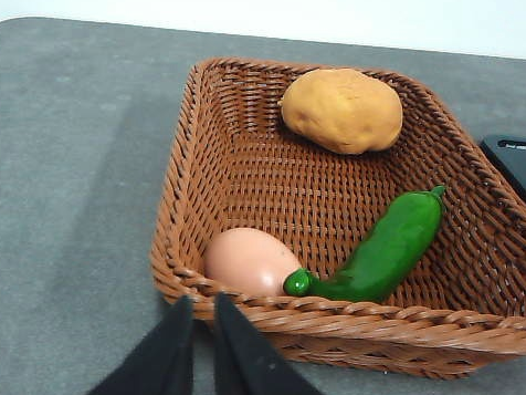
### Pushing a blind up over this picture from the bottom, which disappears first: the orange-brown potato or the green pepper at (384, 247)?
the green pepper

### Of the two sideways gaps around the orange-brown potato, is the gap to the left border the smaller one?
no

### If the items were listed from top to bottom as they appear in the image, would the green pepper at (384, 247) come after the orange-brown potato?
yes

### If the photo were rotated a quarter turn clockwise, would the orange-brown potato end up nearer the bottom or top?
bottom

